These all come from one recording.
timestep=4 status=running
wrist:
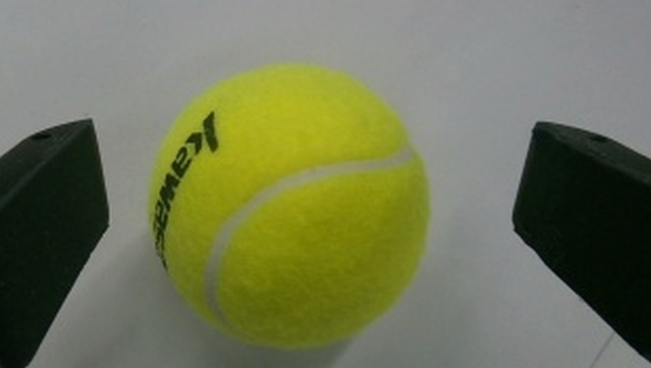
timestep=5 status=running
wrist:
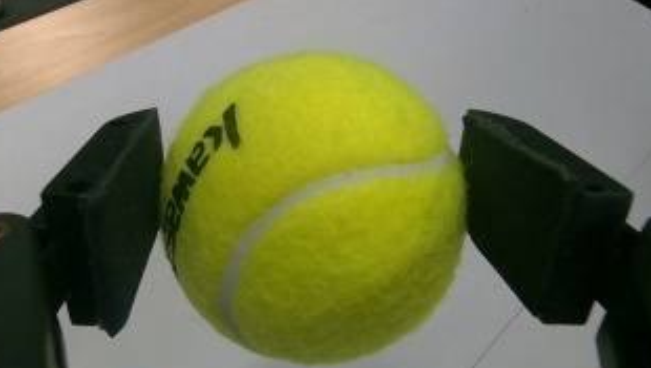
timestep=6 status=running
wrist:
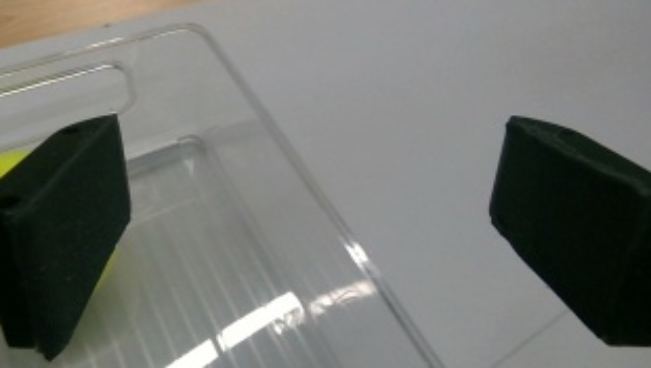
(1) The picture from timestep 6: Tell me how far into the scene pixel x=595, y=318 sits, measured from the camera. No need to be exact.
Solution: Around 8cm.
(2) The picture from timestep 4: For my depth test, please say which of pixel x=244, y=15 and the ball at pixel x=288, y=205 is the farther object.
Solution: That's pixel x=244, y=15.
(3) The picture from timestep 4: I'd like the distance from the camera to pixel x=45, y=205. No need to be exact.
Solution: 7cm or so.
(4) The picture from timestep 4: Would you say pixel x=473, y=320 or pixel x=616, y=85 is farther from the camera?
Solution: Looks like pixel x=616, y=85.
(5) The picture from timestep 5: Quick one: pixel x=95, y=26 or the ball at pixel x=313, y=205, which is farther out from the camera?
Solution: Pixel x=95, y=26 is further away.
